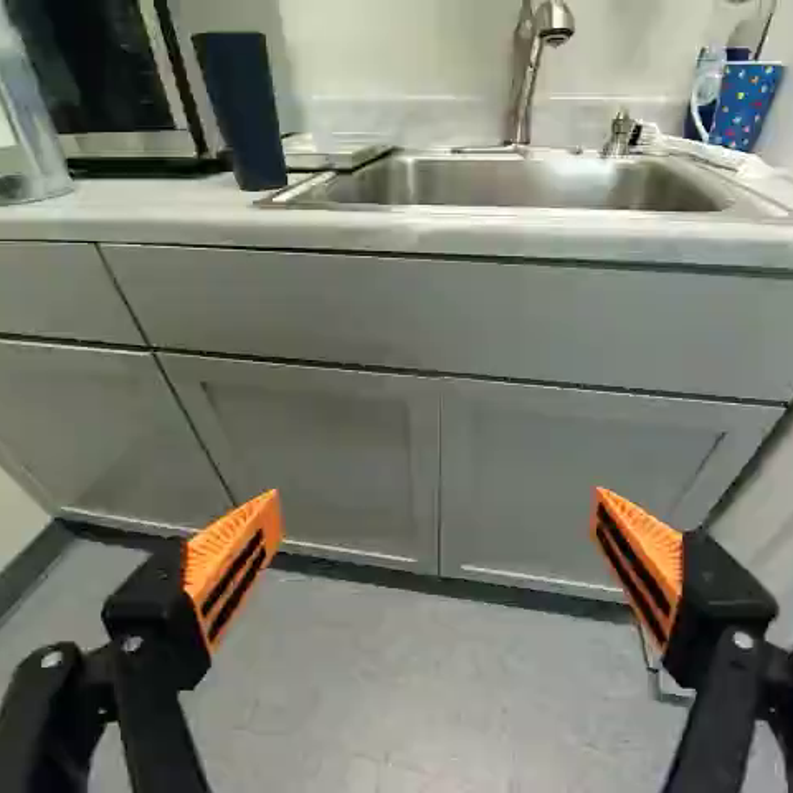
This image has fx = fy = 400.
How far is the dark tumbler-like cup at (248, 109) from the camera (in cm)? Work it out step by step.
Real span ≈ 7.8 cm
Edge pixels: (215, 116), (275, 105)
Apparent span = sqrt((275 - 215)^2 + (116 - 105)^2) = 61 px
Distance = focal length * real span / apparent span = 400 * 7.8 / 61 = 51.1 cm
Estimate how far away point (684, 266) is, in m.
0.425
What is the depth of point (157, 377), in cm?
66.0
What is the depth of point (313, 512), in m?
0.830
